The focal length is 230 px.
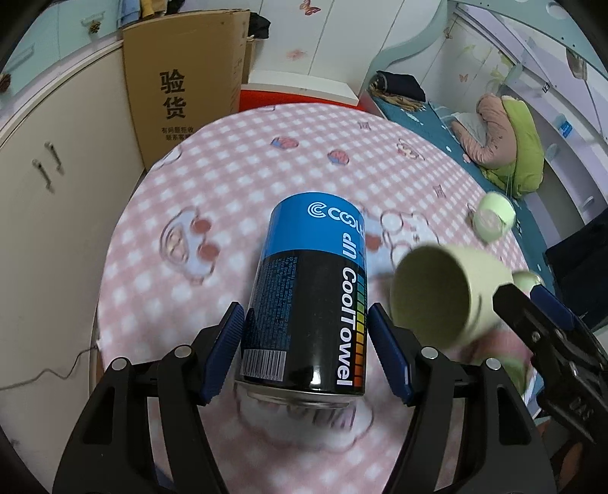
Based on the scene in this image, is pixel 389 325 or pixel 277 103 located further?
pixel 277 103

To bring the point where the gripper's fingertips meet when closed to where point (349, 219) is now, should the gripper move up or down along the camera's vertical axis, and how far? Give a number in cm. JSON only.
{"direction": "up", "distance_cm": 5.0}

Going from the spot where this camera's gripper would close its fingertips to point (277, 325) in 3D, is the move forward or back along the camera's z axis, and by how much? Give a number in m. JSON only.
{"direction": "back", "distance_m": 0.037}

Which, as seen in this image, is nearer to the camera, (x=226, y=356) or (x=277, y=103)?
(x=226, y=356)

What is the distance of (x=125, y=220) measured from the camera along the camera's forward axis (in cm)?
16.4

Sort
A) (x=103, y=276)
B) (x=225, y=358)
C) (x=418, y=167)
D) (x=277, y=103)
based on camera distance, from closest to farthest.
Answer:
1. (x=225, y=358)
2. (x=103, y=276)
3. (x=418, y=167)
4. (x=277, y=103)

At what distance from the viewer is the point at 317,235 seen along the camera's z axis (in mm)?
117

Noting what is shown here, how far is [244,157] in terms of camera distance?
0.232 meters

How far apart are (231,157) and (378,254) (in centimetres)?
17.7

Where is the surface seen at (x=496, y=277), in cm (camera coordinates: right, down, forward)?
(14.0, 2.2, 12.6)

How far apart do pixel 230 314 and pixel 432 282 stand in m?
0.139

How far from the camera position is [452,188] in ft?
0.993

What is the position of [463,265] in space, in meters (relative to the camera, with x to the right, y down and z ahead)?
(0.092, 0.010, 0.113)

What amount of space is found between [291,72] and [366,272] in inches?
62.49

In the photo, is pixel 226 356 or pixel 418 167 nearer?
pixel 226 356

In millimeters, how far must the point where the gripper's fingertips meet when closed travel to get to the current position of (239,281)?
58

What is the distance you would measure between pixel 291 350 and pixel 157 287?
0.388ft

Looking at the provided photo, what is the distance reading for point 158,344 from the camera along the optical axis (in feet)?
0.412

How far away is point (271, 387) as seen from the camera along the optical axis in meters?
0.079

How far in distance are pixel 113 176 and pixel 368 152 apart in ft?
3.138

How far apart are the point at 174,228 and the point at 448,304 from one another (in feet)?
0.738

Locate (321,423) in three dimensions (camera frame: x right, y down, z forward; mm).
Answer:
(12, 117, 123)

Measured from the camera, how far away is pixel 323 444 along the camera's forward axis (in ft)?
0.377

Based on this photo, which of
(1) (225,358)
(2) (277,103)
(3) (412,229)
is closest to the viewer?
(1) (225,358)

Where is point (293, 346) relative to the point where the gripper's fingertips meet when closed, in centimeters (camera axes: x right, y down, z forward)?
(-0.4, 0.4, -4.3)

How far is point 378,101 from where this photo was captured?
1168 mm

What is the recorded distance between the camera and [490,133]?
956mm
